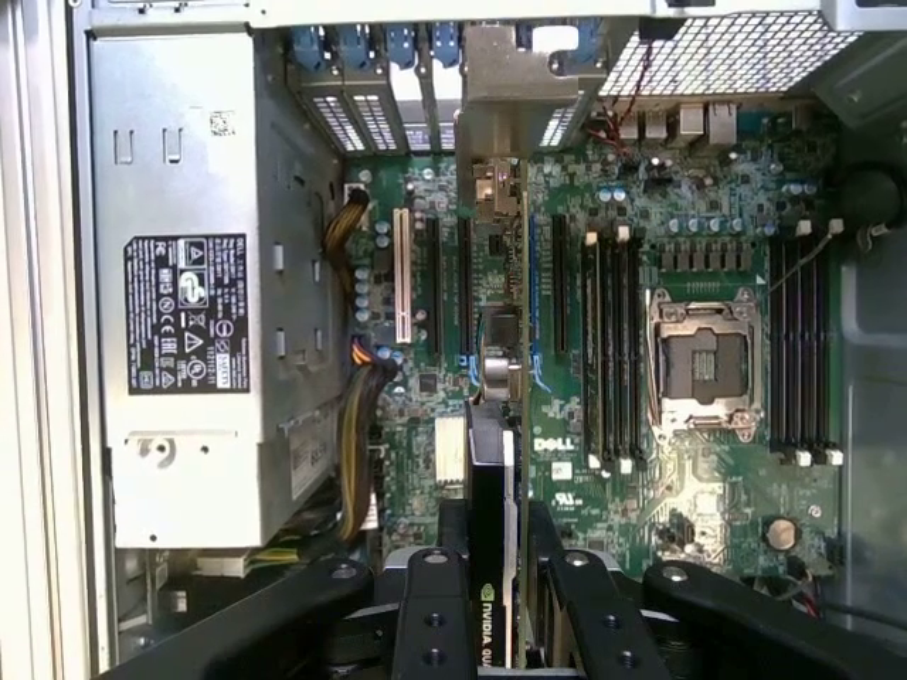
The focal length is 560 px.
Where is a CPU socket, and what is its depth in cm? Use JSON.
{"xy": [703, 343], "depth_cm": 36.5}
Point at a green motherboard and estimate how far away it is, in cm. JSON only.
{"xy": [695, 204], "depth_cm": 36.4}
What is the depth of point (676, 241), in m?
0.365
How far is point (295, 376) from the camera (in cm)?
27.2
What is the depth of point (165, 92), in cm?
22.2
